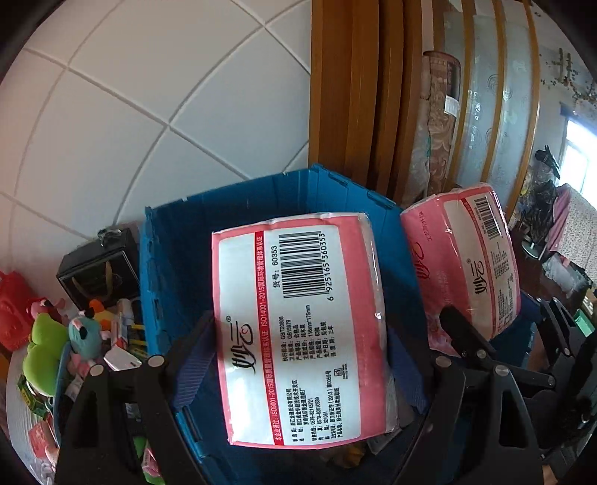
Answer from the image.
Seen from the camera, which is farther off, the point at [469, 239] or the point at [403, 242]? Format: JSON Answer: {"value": "point at [403, 242]"}
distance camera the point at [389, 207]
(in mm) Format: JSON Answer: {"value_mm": 373}
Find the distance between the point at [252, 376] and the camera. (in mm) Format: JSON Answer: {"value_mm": 94}
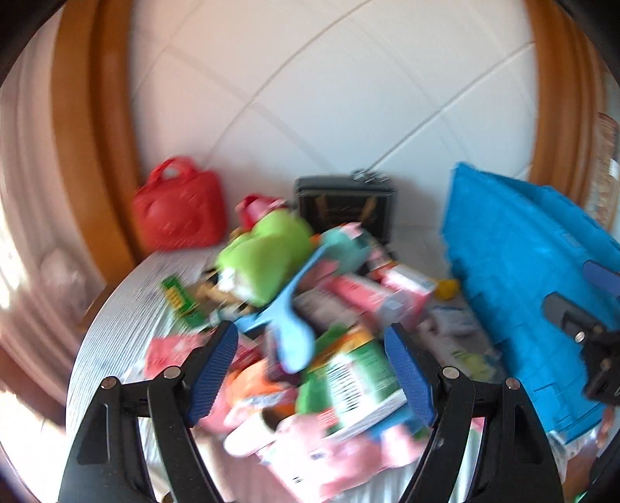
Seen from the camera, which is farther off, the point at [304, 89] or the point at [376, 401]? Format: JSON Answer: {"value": "point at [304, 89]"}
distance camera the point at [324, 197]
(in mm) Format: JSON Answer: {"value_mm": 621}
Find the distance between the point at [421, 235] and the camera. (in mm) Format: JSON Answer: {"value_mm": 738}
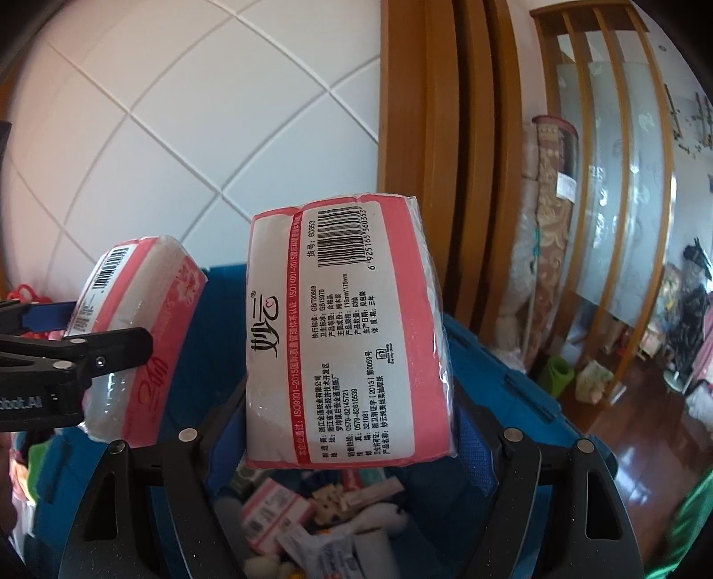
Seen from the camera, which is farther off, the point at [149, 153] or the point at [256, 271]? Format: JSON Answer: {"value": "point at [149, 153]"}
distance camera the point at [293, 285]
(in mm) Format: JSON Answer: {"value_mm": 100}
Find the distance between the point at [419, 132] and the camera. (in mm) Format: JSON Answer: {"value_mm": 620}
